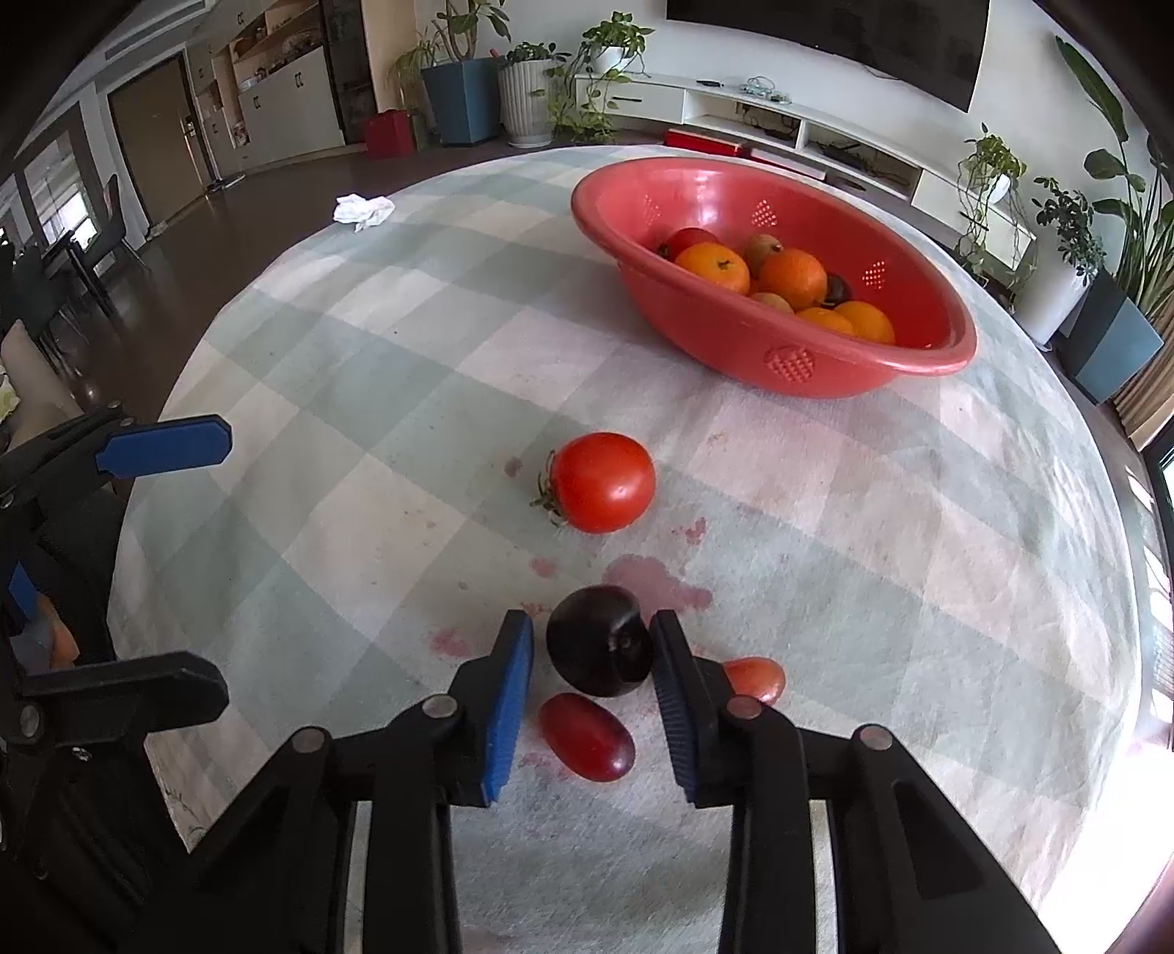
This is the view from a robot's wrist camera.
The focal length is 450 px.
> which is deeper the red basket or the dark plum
That's the red basket.
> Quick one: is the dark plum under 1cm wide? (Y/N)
N
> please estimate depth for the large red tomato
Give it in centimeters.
I'd estimate 12.8cm.
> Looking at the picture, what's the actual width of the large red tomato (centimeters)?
Something like 3.5cm.
